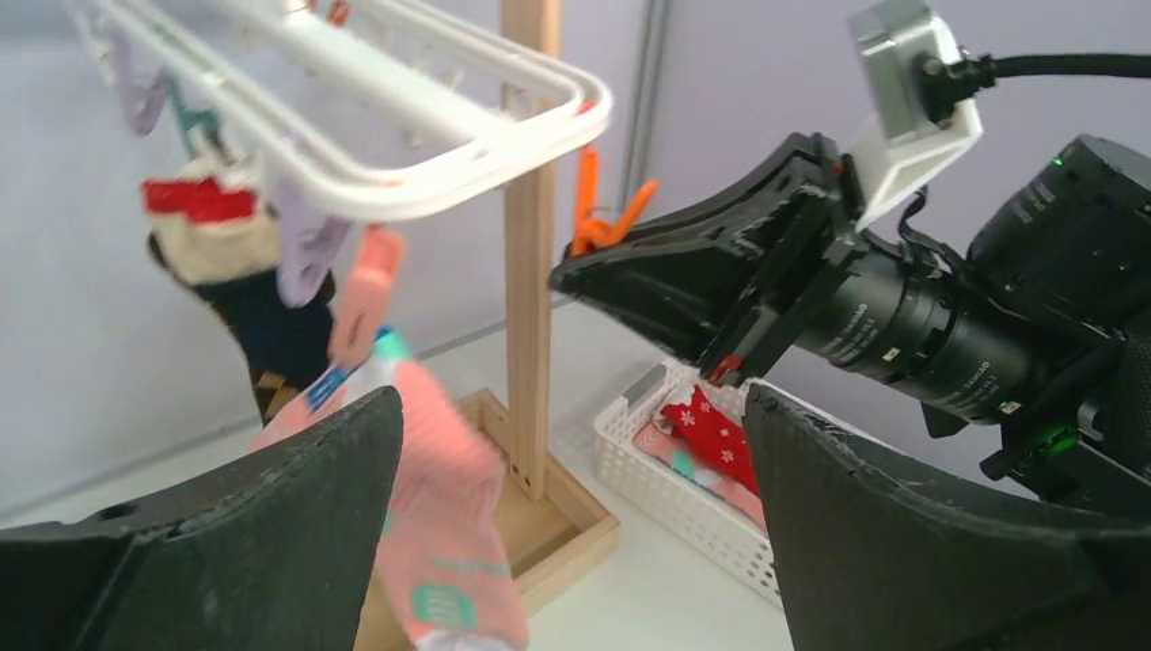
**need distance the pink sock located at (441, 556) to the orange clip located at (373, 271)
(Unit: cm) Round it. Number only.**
21

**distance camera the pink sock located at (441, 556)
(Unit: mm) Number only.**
347

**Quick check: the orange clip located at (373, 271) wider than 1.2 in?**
Nope

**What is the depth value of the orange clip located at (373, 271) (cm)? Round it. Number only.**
20

